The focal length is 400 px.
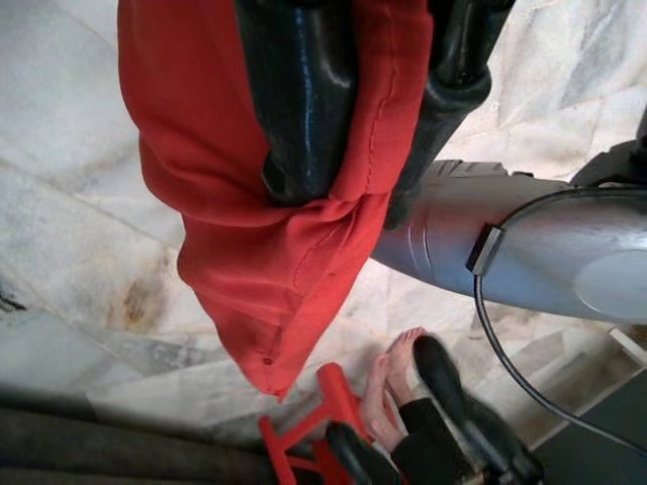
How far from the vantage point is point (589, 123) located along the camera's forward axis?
1.038 metres

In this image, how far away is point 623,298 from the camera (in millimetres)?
220

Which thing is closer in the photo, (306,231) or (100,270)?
(306,231)

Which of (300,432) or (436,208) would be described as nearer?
(436,208)

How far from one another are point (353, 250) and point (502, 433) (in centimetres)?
18.0

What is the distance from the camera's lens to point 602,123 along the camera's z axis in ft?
3.445

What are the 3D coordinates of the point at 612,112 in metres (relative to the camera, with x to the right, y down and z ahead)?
(0.747, -0.342, 1.041)

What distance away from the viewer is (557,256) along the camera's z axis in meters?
0.230

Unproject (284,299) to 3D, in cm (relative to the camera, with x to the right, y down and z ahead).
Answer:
(-1.1, 1.5, 10.1)

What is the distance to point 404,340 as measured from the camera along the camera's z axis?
128.0 centimetres

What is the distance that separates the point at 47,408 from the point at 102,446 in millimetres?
190

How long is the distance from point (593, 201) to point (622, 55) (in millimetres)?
1004

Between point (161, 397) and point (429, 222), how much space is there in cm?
104.2

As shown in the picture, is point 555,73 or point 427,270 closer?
point 427,270

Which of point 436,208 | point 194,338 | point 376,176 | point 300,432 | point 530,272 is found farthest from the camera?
point 300,432

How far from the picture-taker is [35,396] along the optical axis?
0.940 meters

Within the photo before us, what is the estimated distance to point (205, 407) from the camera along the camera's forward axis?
1.162m

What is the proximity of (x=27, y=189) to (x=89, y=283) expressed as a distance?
0.227 m

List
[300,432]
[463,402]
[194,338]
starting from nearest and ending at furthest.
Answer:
[463,402] → [194,338] → [300,432]

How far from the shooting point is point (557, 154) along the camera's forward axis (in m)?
1.059

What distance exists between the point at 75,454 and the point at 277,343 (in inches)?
39.13

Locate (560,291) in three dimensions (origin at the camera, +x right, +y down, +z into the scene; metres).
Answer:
(0.139, 0.029, 0.237)

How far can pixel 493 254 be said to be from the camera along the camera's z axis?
0.823 feet
